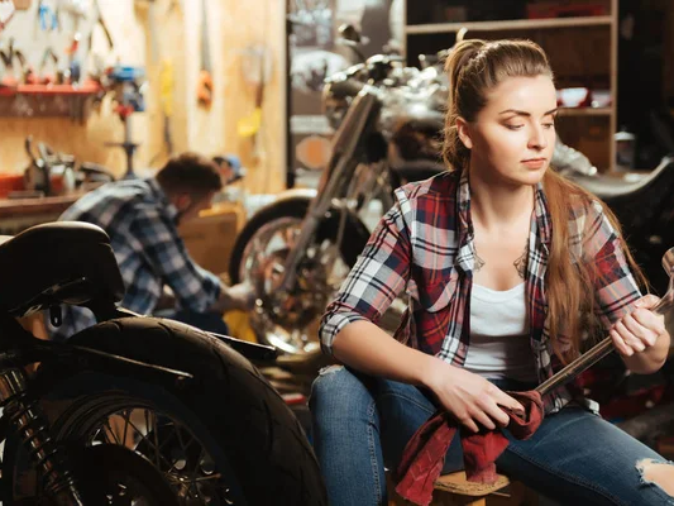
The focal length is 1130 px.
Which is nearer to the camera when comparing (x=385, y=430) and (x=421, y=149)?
(x=385, y=430)

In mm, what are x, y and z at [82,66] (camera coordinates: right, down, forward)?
(-986, -723, 4408)

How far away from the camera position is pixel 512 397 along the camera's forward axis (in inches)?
62.1

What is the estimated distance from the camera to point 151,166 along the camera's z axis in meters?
4.96

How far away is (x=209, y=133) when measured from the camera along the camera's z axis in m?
5.26

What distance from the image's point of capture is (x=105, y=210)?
3.08 meters

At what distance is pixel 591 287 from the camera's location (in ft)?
5.48

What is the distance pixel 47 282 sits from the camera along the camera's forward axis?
156 cm

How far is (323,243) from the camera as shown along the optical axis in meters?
3.74

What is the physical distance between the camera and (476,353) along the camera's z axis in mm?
1737

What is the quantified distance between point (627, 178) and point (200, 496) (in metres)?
2.00

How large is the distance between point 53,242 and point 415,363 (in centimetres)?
53

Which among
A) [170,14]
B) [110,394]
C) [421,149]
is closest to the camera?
[110,394]

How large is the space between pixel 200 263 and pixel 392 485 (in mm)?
2897

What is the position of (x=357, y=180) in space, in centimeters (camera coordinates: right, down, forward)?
(7, -24, 367)

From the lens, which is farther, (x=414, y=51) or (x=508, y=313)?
(x=414, y=51)

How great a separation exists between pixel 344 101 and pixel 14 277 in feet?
7.33

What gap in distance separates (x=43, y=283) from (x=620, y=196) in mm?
1877

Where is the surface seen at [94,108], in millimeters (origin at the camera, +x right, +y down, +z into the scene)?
(-962, -574, 4501)

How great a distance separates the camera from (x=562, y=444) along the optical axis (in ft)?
5.26

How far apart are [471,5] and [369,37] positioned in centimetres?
47

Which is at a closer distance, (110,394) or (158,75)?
(110,394)

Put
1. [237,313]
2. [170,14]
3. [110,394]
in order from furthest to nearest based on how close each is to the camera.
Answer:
[170,14]
[237,313]
[110,394]
